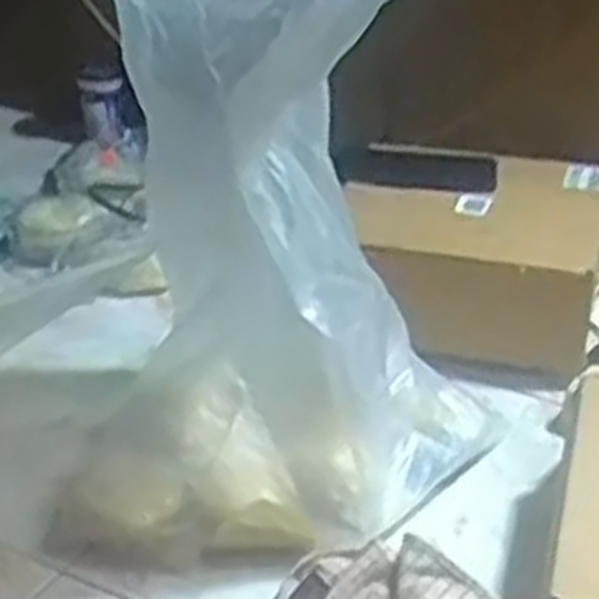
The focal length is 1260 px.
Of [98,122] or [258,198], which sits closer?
[258,198]

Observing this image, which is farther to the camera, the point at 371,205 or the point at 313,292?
the point at 371,205

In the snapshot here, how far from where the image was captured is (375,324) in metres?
0.908

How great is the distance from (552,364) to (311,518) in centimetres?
33.6

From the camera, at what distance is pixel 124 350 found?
45.39 inches

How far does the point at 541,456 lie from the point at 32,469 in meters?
0.422

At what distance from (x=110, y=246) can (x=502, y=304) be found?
0.385 metres

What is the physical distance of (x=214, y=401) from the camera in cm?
95.3

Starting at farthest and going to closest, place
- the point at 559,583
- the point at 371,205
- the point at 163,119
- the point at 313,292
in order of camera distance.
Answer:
the point at 371,205, the point at 163,119, the point at 313,292, the point at 559,583

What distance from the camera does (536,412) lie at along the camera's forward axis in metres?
1.079

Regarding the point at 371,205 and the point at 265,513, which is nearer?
the point at 265,513

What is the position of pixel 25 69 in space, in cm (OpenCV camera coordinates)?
(-35.9, -30.0, 167.6)

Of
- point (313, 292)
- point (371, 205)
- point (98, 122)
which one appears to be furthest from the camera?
point (98, 122)

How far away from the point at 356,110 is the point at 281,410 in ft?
1.600

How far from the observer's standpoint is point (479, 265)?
3.643ft

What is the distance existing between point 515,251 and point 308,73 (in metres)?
0.381

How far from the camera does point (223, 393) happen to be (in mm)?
950

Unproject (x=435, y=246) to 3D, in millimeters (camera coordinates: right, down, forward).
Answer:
(123, -48, 1132)

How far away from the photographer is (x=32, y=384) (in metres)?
1.149

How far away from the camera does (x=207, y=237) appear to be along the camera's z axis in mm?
960

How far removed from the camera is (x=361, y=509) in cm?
91.7

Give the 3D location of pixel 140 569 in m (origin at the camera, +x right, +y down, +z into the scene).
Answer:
(-0.114, 0.194, 0.894)

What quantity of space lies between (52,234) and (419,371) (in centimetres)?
47.3
